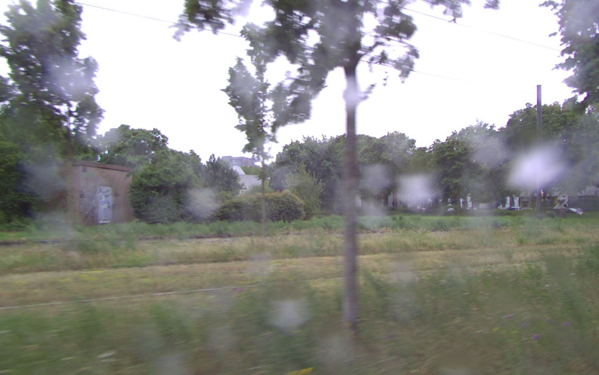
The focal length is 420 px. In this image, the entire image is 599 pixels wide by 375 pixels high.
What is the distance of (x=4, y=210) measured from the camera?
2064 cm

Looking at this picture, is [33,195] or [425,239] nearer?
[425,239]

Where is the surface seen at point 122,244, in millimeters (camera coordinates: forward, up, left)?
(11822, -1553, 5021)

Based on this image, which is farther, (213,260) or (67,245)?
(67,245)

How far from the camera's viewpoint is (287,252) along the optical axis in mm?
12174

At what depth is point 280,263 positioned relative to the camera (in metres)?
10.3

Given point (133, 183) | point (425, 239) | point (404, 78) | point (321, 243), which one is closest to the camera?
point (404, 78)

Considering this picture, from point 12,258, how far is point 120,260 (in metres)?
2.31

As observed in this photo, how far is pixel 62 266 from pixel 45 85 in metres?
4.66

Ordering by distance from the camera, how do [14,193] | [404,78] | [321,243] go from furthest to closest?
[14,193] > [321,243] > [404,78]

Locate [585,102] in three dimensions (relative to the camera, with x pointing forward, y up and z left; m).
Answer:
(7.59, 1.48, -5.18)

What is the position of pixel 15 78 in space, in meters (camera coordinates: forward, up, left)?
(11.08, 2.77, 7.53)

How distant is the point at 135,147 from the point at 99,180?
40.8 feet

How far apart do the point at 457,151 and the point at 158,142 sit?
31059mm

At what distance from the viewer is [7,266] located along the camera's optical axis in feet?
30.2

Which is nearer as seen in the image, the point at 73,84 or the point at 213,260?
the point at 213,260

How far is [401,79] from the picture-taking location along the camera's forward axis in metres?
3.64

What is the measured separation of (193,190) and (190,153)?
2727 cm

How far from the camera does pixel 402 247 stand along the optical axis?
14129 mm

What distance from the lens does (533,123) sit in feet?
149

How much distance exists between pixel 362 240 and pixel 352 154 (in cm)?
1061

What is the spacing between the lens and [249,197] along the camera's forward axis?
25.6 m

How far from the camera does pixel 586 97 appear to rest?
24.6 ft
